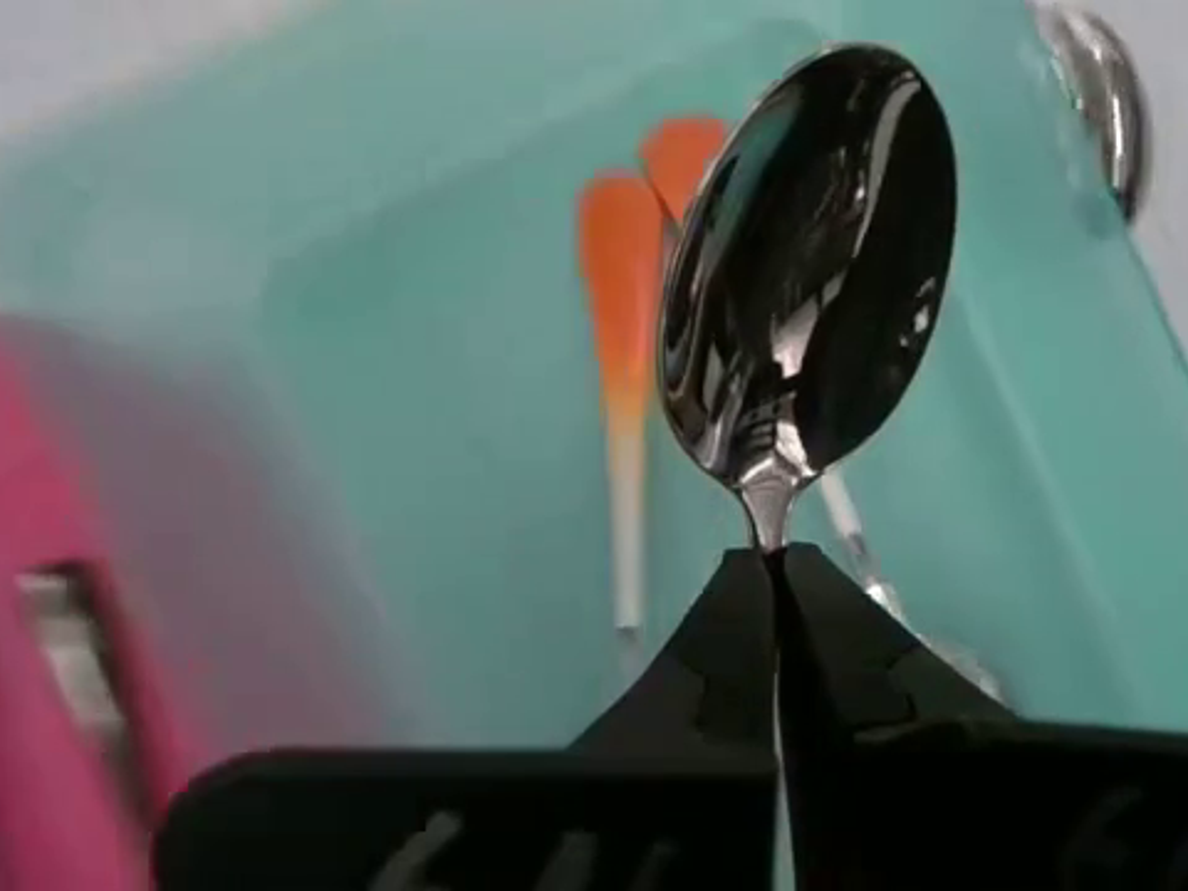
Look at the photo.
Please tell me the depth of the spoon at pixel 803,293 as seen from the camera.
A) 4 inches
B) 7 inches

A) 4 inches

